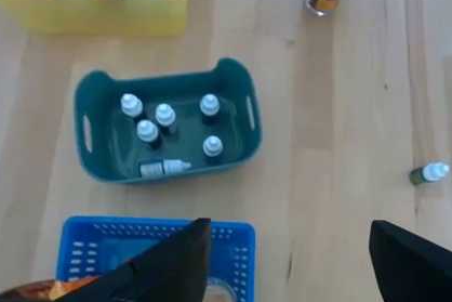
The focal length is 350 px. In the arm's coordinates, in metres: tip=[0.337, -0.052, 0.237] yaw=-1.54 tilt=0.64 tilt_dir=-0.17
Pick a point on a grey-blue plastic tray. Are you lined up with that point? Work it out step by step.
Grey-blue plastic tray: at (98, 153)
Going straight down, the gripper lands at: (232, 260)
Offset right in the image ≈ -0.126 m
Offset up in the image ≈ 0.094 m
Image right, in the arm's axes = (cos(yaw), sin(yaw)) = (cos(-1.54), sin(-1.54)) = (0.031, -1.000)
Image up, in the arm's axes = (-sin(yaw), cos(yaw)) = (1.000, 0.031)
Move = offset right × image right + offset up × image up = -0.126 × (0.031, -1.000) + 0.094 × (1.000, 0.031) = (0.090, 0.129) m
Goal = tip + move = (0.337, -0.052) + (0.090, 0.129) = (0.427, 0.077) m
Distance to move = √(0.090² + 0.129²) = 0.157 m
Lined up (within 0.02 m)? 0.157 ≥ 0.02, so no
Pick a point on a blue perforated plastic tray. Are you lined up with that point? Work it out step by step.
Blue perforated plastic tray: at (237, 273)
Going straight down, the gripper lands at: (232, 260)
Offset right in the image ≈ 0.004 m
Offset up in the image ≈ -0.012 m
Image right, in the arm's axes = (cos(yaw), sin(yaw)) = (cos(-1.54), sin(-1.54)) = (0.031, -1.000)
Image up, in the arm's axes = (-sin(yaw), cos(yaw)) = (1.000, 0.031)
Move = offset right × image right + offset up × image up = 0.004 × (0.031, -1.000) + (-0.012) × (1.000, 0.031) = (-0.012, -0.004) m
Goal = tip + move = (0.337, -0.052) + (-0.012, -0.004) = (0.325, -0.056) m
Distance to move = √((-0.012)² + (-0.004)²) = 0.013 m
Lined up (within 0.02 m)? 0.013 < 0.02, so yes
